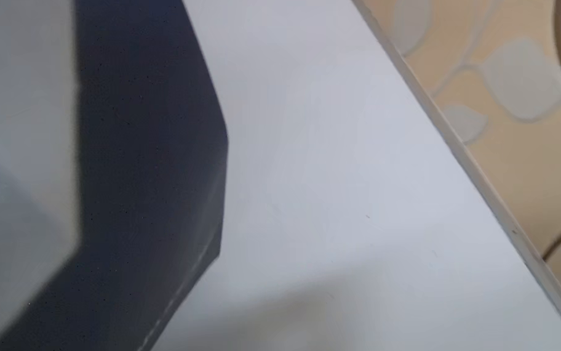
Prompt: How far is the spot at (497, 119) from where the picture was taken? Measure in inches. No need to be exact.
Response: Around 11 inches

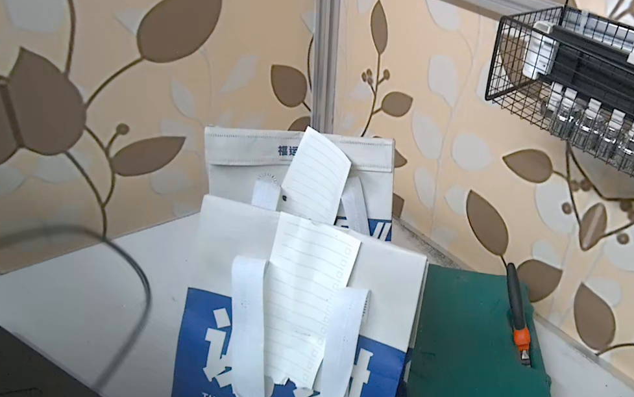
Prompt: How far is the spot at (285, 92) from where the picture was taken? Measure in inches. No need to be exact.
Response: Around 36 inches

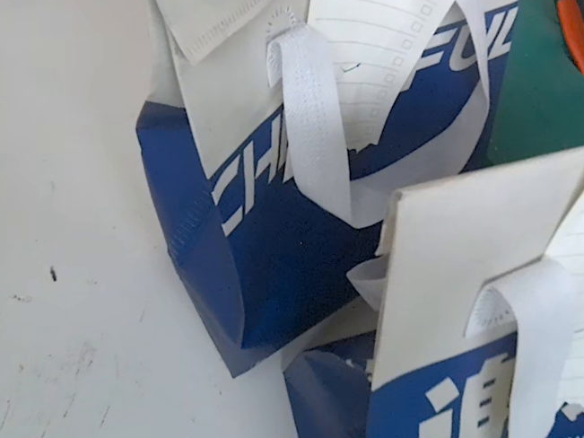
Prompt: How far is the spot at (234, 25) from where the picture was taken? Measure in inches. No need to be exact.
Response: Around 9 inches

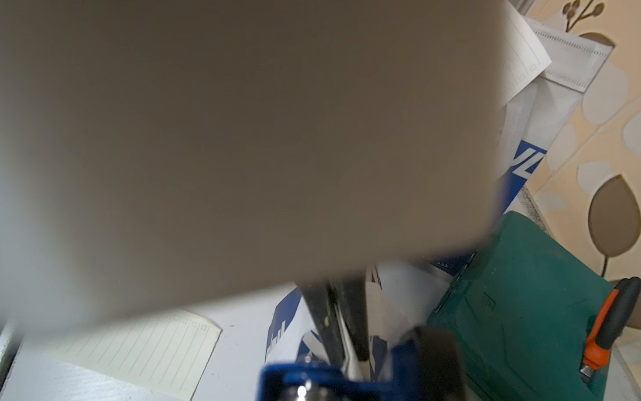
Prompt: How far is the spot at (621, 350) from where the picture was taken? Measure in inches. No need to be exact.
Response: Around 15 inches

